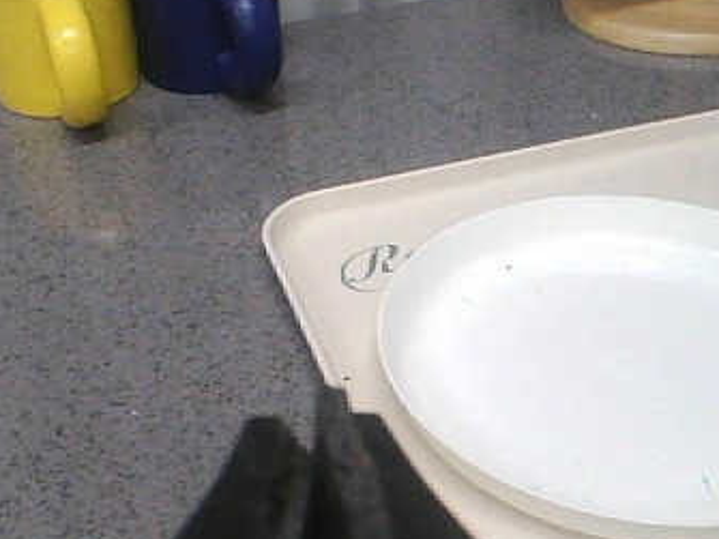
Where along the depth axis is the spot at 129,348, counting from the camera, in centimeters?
approximately 42 cm
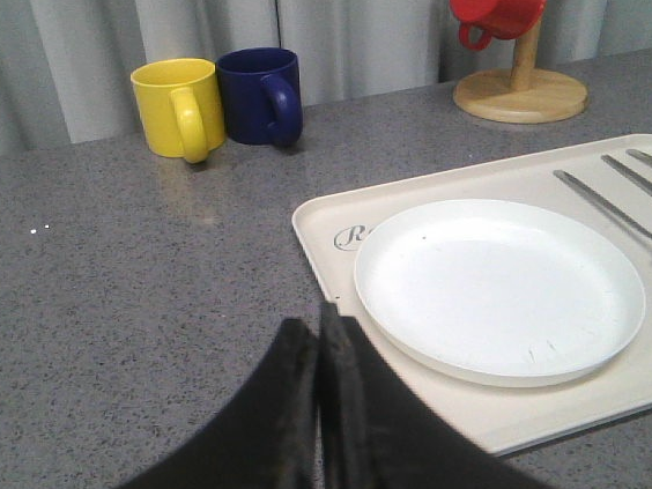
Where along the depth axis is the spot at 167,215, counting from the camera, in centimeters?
approximately 51 cm
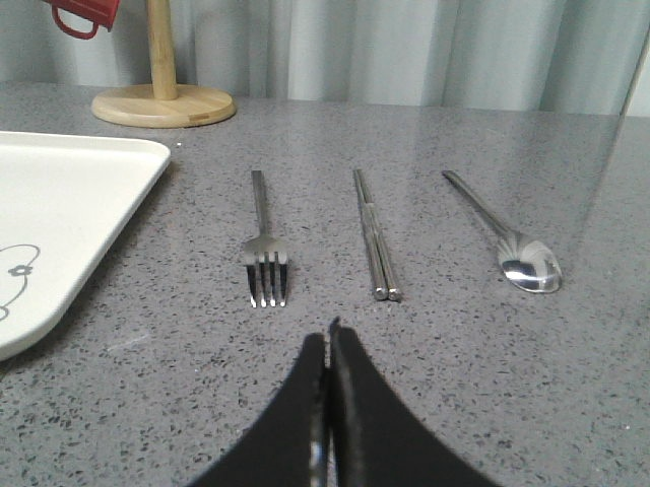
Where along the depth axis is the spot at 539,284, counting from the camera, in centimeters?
approximately 29 cm
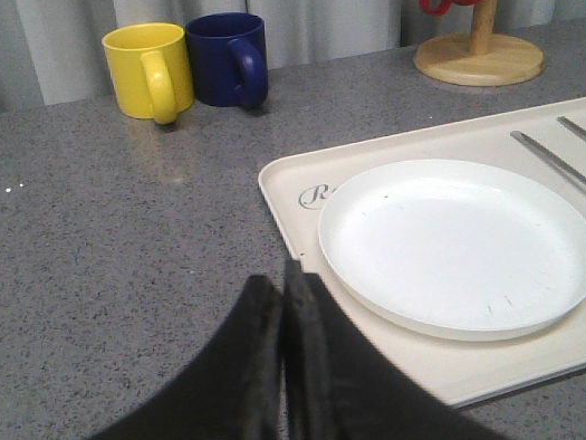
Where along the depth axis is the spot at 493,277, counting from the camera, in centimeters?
approximately 37 cm
